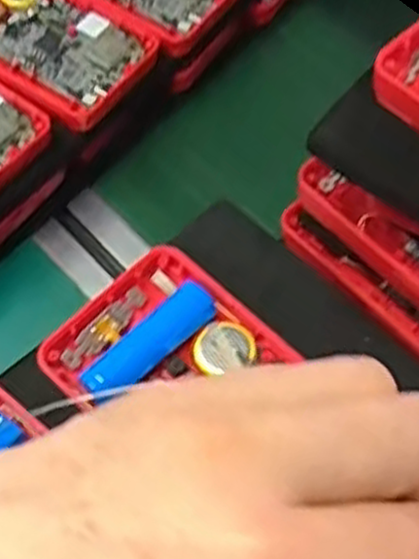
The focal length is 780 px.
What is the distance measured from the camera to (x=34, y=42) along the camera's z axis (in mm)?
379

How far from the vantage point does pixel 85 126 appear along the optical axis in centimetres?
36.1

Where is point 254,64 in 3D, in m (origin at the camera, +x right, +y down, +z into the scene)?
(0.024, -0.116, 0.446)

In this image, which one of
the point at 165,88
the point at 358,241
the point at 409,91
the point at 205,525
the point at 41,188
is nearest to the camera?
the point at 205,525

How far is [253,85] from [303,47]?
0.04m

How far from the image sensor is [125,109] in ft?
1.26

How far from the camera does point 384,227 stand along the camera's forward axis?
29.8cm

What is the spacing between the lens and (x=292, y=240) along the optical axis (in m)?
0.33

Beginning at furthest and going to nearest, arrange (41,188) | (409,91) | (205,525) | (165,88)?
(165,88) > (41,188) > (409,91) > (205,525)

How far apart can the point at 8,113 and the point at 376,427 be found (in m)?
0.26

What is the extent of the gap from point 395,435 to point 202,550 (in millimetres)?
46

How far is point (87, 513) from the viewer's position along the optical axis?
0.13 m

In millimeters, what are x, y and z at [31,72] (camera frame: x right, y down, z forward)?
(-82, -93, 368)

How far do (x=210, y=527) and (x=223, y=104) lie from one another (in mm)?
346

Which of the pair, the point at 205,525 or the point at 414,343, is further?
the point at 414,343

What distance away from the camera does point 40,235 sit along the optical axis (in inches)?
14.82

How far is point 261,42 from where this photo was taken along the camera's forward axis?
1.452 ft

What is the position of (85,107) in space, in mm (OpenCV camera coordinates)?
(-56, -77, 362)

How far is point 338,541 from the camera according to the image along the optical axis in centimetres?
12.9

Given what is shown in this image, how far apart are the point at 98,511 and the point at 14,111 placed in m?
0.26

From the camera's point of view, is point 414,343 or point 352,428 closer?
point 352,428

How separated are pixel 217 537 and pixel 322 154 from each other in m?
0.18
